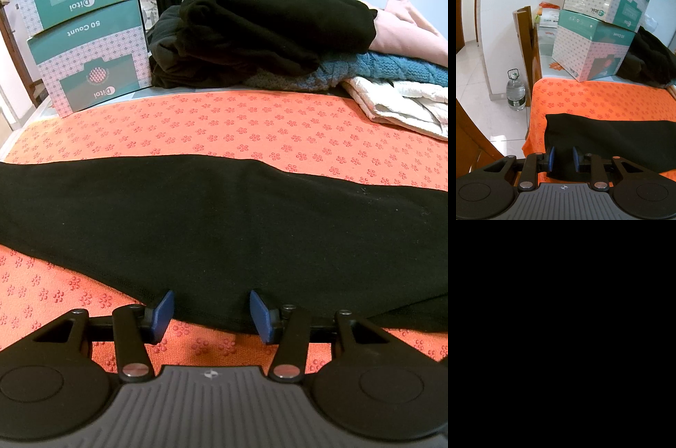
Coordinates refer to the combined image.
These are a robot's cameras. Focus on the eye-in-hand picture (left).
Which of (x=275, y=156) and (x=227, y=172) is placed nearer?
(x=227, y=172)

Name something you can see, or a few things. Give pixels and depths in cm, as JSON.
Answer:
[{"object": "orange-covered worktop", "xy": [252, 130], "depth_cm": 27.2}]

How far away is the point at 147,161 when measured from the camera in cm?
23.4

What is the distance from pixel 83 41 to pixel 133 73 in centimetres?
9.5

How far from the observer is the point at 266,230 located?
18.2 cm

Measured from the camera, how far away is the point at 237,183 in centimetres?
20.6

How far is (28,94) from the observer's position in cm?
195.1

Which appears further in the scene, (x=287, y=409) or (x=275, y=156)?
(x=275, y=156)

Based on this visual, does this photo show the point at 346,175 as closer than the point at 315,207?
No

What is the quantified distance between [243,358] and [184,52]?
1.093 feet

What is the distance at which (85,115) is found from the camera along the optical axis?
314 millimetres

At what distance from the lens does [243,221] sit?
188 mm

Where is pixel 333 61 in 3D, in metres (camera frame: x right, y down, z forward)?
(0.148, -0.216, 0.271)

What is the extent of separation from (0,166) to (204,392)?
38.8cm

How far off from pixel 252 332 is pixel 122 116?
299 mm

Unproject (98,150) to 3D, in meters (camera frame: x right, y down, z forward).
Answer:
(-0.143, -0.086, 0.264)

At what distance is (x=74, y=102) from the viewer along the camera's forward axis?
1.023 feet

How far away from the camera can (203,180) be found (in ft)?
0.691
